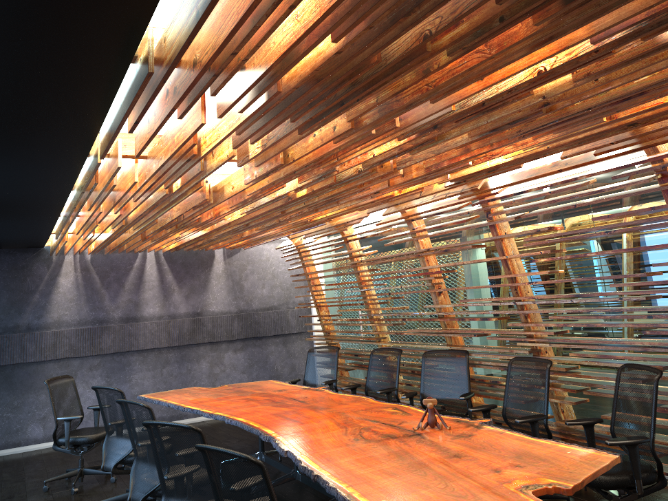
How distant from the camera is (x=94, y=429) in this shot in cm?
769

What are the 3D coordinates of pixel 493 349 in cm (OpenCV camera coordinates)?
(168, 102, 657)

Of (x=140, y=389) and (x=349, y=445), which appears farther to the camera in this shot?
(x=140, y=389)

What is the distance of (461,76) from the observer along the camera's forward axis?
291cm

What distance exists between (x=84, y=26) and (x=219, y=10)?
546mm

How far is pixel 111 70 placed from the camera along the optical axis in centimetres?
277

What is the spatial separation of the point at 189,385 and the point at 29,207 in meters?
5.56

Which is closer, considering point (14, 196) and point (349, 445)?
point (349, 445)

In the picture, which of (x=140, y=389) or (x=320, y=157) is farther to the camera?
(x=140, y=389)

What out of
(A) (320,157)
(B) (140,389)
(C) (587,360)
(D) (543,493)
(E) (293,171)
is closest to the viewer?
(D) (543,493)

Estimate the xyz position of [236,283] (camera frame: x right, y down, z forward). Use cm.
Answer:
(-182, 59, 1145)

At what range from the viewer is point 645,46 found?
2.69 m

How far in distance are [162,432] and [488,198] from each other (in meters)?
3.68

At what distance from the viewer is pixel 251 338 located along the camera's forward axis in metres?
11.5

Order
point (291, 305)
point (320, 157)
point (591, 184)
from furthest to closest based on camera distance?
point (291, 305) → point (591, 184) → point (320, 157)

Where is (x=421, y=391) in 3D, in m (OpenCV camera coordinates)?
(0.98, 1.55, 7.06)

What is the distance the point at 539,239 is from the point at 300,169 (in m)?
2.34

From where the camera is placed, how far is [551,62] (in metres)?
2.83

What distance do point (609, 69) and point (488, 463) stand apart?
2.52 metres

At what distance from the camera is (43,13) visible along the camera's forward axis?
2.18 meters

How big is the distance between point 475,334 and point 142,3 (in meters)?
5.45

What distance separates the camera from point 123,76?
2.86 metres

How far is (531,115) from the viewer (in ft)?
12.1
